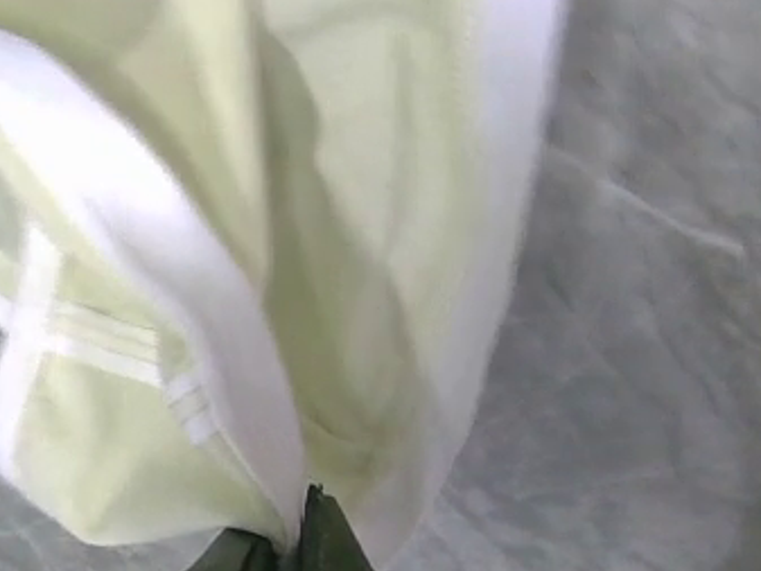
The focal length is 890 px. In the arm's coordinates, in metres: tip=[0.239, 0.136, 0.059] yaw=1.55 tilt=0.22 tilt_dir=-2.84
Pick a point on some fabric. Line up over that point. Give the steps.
Fabric: pixel (208, 116)
Spot straight below the gripper: (318, 346)
Error right in the picture ≈ -0.014 m
Error up in the picture ≈ 0.058 m
Picture right, in the arm's axes = (cos(yaw), sin(yaw)) = (cos(1.55), sin(1.55)) = (0.021, 1.000)
Picture up, in the arm's axes = (-sin(yaw), cos(yaw)) = (-1.000, 0.021)
Move = error right · picture right + error up · picture up = -0.014 · (0.021, 1.000) + 0.058 · (-1.000, 0.021) = (-0.058, -0.013) m
Goal = tip + move = (0.239, 0.136) + (-0.058, -0.013) = (0.181, 0.123) m
Length of the move = √((-0.058)² + (-0.013)²) = 0.059 m
Already lined up (within 0.02 m)? 0.059 ≥ 0.02, so no
